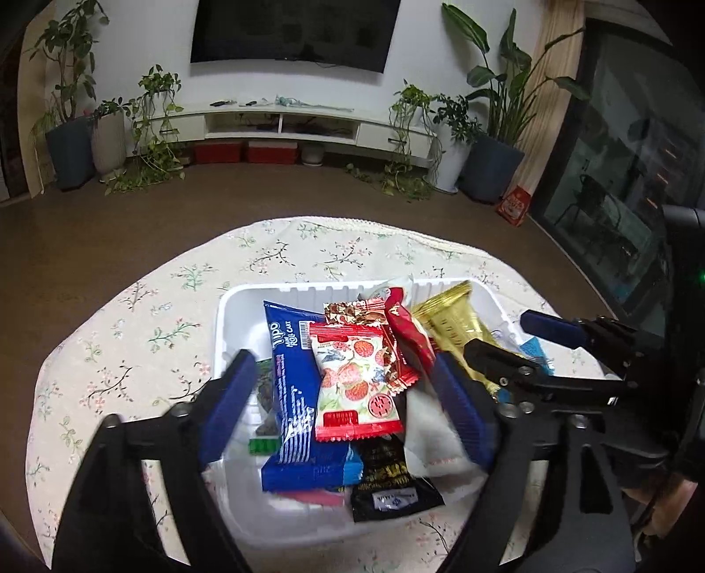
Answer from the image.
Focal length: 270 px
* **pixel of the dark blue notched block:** Not in view.
* **pixel (x=526, y=204) camera depth:** 1.914 m.
* **pixel (x=414, y=391) depth (from camera):** 0.163 m.
* **depth reading for the white tray at pixel (x=229, y=308):** 0.223 m.
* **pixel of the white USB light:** Not visible.
